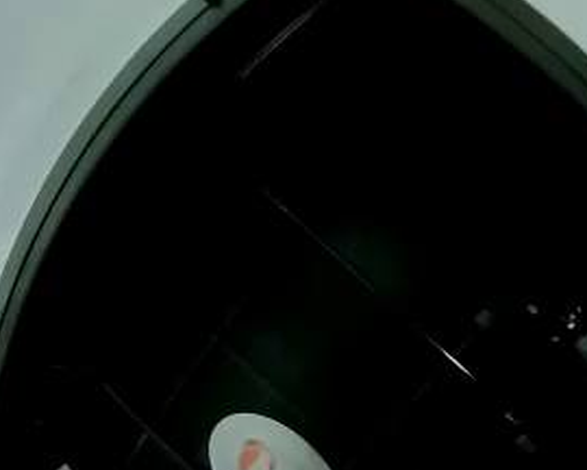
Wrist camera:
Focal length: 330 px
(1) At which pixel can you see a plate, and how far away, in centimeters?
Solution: (272,466), 28 cm
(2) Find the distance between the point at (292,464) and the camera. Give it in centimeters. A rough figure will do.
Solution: Around 29 cm
